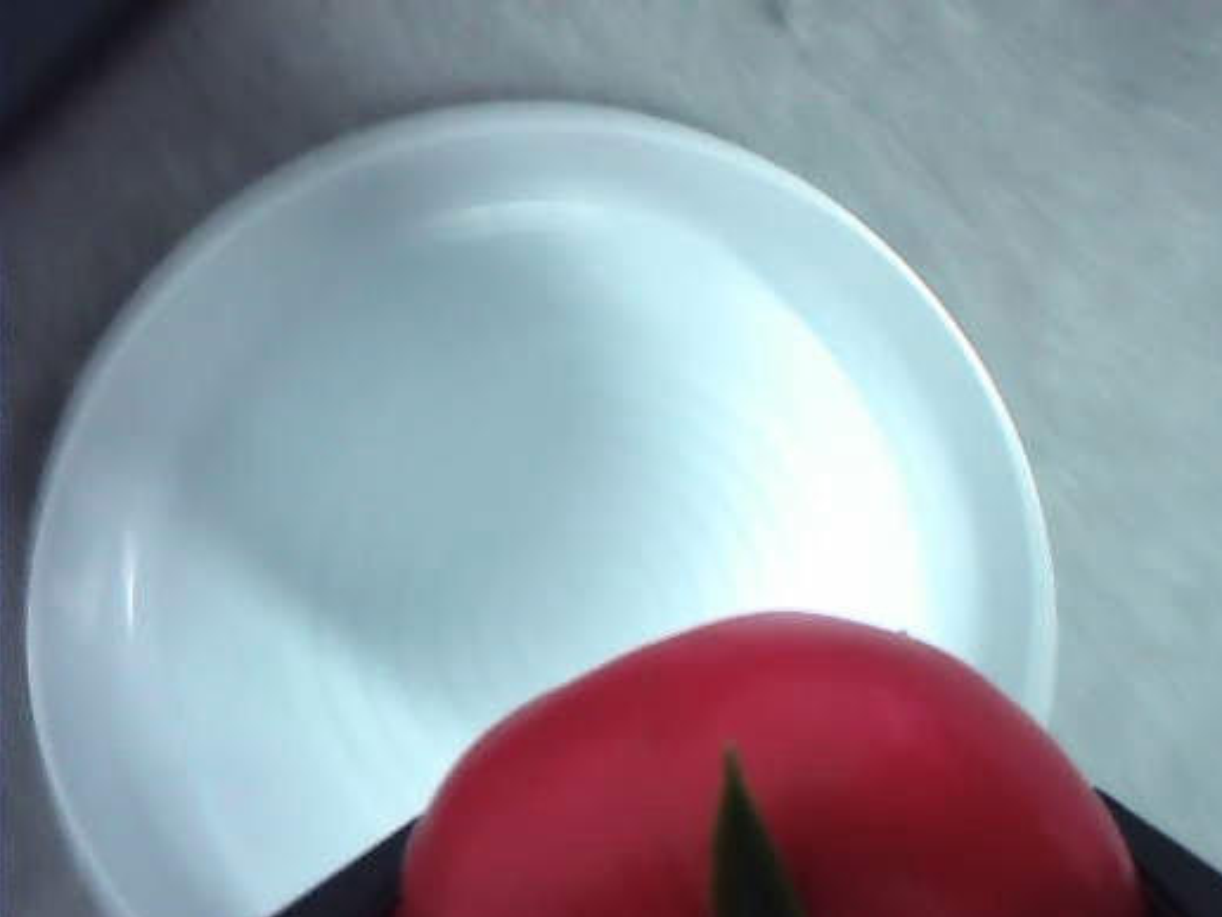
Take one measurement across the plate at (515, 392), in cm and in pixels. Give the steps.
True span ≈ 17.5 cm
Edge pixels: (27, 625), (966, 344)
Span in the image = √((966 − 27)² + (625 − 344)²) = 980 px
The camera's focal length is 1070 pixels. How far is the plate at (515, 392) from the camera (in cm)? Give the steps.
Depth = focal length × true span / span in the image = 1070 × 17.5 / 980 = 19.1 cm
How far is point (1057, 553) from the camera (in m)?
0.242
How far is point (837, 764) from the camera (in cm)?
9.4
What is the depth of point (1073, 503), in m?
0.242
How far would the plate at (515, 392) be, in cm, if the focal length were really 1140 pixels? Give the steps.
Depth = focal length × true span / span in the image = 1140 × 17.5 / 980 = 20.4 cm
